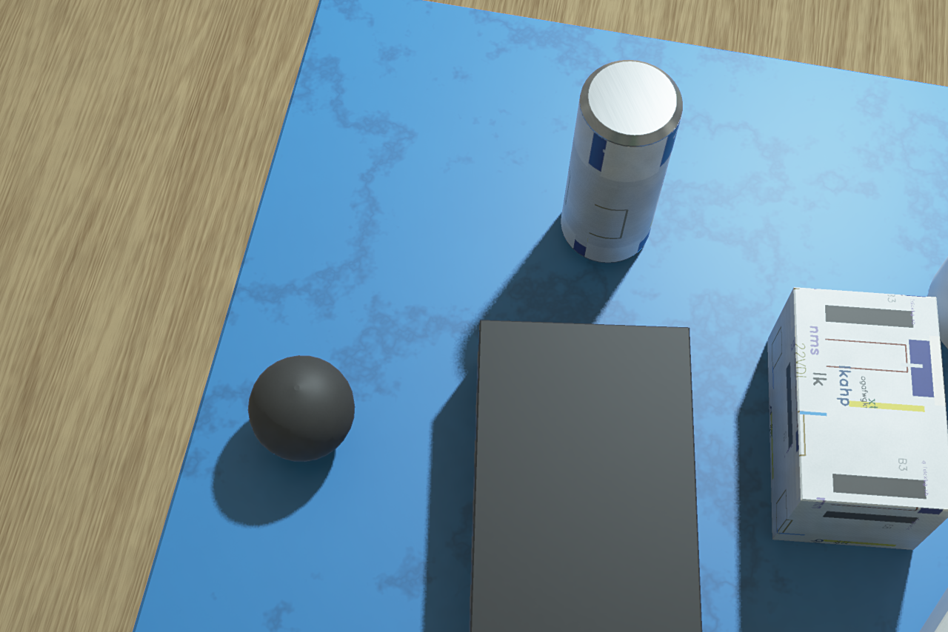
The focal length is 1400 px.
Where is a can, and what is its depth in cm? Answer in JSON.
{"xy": [619, 158], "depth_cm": 71.9}
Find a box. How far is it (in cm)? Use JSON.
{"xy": [857, 419], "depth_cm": 71.2}
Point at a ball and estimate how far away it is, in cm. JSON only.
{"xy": [301, 408], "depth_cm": 72.2}
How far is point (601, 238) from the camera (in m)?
0.796
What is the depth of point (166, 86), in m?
1.880
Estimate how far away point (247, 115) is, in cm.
186.3
